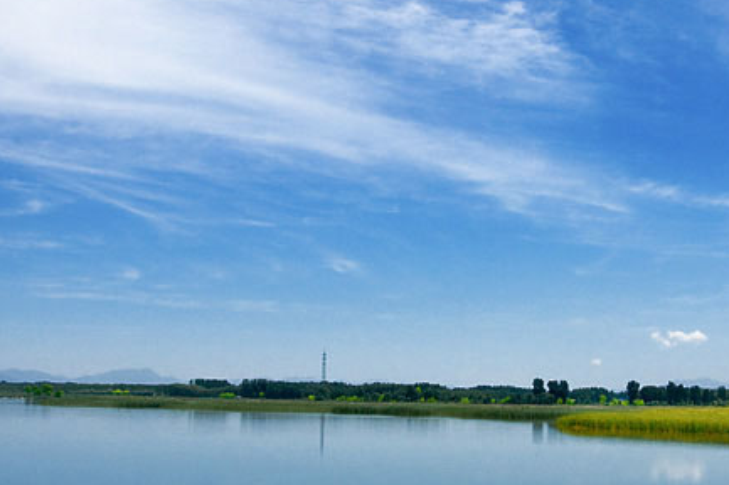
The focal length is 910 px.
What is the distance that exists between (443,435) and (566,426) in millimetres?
8667

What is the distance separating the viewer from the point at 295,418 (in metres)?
63.6

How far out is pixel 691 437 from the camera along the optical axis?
126 ft

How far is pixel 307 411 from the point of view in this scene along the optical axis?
3092 inches

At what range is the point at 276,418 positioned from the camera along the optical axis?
63.2 metres

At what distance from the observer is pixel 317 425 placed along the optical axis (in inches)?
2124

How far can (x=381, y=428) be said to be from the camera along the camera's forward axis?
50398 mm

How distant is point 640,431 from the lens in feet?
137

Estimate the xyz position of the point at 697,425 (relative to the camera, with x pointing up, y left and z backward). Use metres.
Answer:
(-8.45, -15.29, -39.50)

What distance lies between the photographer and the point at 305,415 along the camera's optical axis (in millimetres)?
70447

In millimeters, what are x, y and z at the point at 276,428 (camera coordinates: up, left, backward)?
(-10014, 4439, -49720)

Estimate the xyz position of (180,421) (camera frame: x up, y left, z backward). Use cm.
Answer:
(-1087, 1063, -5692)

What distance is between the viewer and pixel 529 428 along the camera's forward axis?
51.8m
